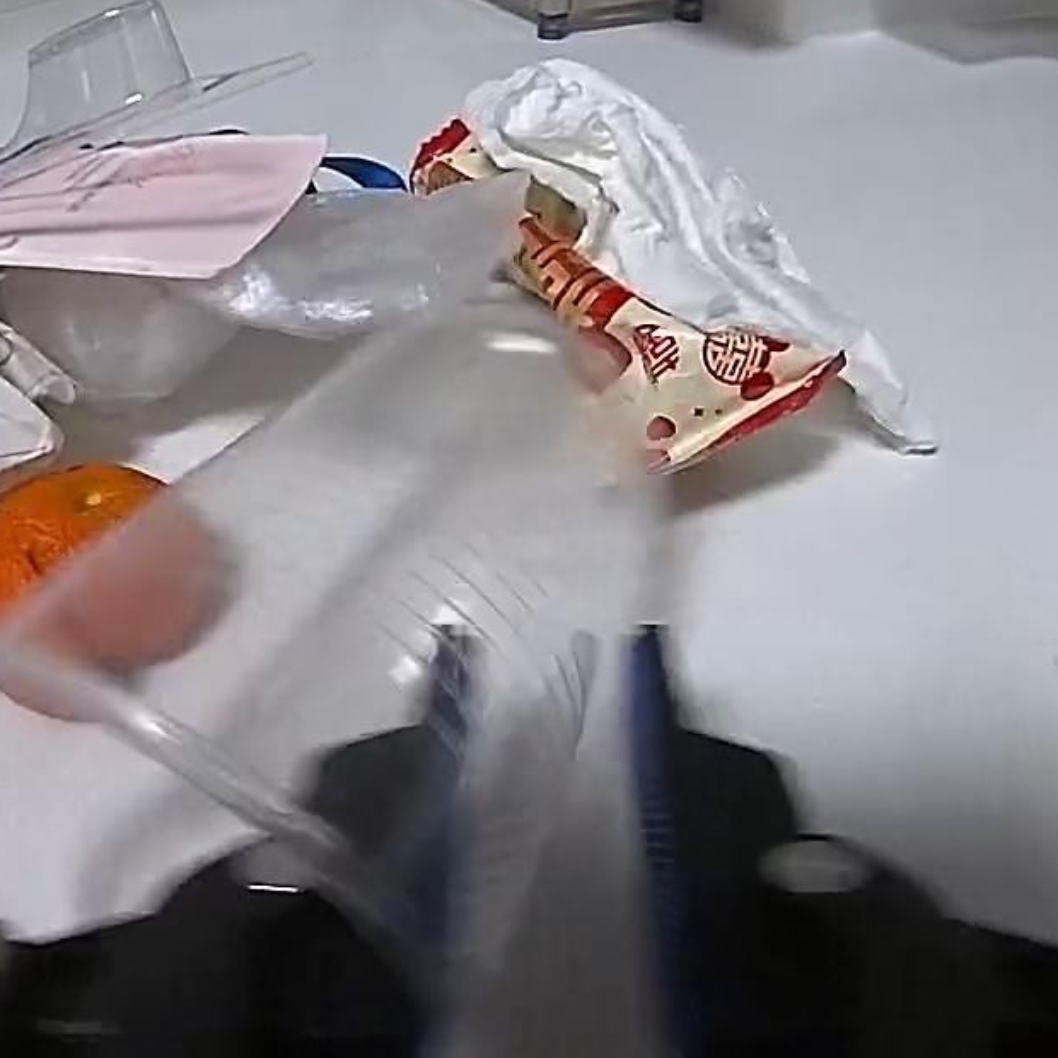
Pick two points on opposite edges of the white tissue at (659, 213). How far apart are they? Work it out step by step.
Actual size ≈ 11.3 cm
Opposite edges: (497, 81), (932, 438)
Size in the image = √((932 - 497)² + (438 - 81)²) = 563 px
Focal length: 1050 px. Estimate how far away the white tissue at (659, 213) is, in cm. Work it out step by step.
Depth = focal length × actual size / size in the image = 1050 × 11.3 / 563 = 21.1 cm
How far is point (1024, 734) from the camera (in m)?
0.147
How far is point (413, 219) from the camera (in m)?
0.180
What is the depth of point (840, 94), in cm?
36.6
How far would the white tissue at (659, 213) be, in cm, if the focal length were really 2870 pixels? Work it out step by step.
Depth = focal length × actual size / size in the image = 2870 × 11.3 / 563 = 57.6 cm
